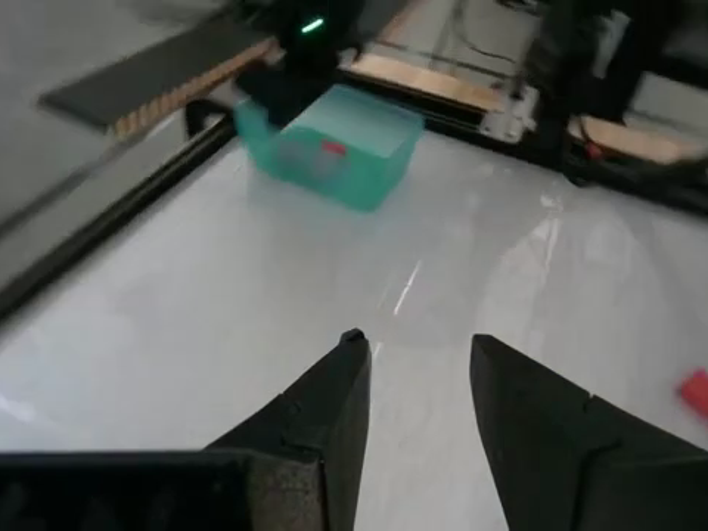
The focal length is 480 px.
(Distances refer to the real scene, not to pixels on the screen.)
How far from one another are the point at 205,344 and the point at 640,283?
42.8 centimetres

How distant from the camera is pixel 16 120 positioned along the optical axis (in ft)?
6.668

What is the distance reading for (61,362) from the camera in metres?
0.380

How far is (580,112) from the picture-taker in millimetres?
581

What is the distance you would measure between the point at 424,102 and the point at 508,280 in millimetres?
330

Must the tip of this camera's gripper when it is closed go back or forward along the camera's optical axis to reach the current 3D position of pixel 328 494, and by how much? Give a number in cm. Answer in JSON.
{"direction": "back", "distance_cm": 4.7}

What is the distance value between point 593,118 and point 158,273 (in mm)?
604

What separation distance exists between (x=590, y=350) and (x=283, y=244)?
306 millimetres

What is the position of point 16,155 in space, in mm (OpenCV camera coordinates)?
(-1284, -420, 1880)

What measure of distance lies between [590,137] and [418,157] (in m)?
0.244

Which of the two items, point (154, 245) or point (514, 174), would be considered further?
point (514, 174)

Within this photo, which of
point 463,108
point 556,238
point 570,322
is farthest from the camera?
point 463,108

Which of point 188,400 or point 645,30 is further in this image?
point 645,30

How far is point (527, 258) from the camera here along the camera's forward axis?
49.1cm

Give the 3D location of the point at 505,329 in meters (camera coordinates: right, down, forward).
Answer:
(0.138, 0.058, 0.428)

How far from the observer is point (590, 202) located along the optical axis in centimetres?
56.3

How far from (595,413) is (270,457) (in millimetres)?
49

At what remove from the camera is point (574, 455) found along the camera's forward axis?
2.34 inches

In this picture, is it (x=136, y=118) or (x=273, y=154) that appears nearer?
(x=273, y=154)

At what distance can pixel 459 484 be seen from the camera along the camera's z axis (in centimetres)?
33.2

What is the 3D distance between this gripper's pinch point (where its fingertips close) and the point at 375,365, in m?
0.293

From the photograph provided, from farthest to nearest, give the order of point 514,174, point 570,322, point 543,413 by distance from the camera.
point 514,174 → point 570,322 → point 543,413

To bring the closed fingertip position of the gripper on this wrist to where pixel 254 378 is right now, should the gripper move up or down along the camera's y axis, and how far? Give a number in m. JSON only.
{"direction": "down", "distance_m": 0.069}

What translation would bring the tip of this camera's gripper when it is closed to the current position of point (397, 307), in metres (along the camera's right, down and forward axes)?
(0.025, 0.019, 0.329)

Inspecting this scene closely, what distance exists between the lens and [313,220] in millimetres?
509

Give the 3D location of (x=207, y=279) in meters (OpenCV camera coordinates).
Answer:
(-0.134, 0.013, 0.446)

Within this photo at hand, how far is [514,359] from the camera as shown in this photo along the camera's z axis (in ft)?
0.291
